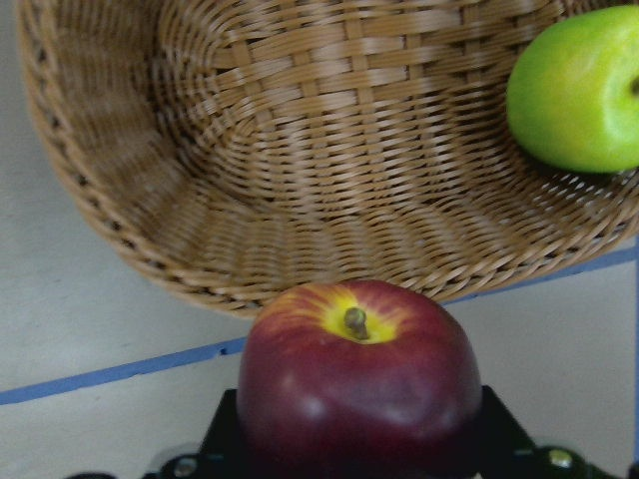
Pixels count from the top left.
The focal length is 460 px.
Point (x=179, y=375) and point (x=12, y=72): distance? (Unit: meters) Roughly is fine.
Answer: Roughly 0.20 m.
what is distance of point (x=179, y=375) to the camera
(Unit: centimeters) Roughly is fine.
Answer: Roughly 30 cm.
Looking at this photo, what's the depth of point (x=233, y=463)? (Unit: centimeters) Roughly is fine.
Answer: Roughly 11 cm.
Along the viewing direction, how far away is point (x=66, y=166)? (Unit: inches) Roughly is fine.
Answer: Roughly 8 in.
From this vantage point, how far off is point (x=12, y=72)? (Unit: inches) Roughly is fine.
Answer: Roughly 10 in.
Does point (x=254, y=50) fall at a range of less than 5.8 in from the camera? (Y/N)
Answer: N.
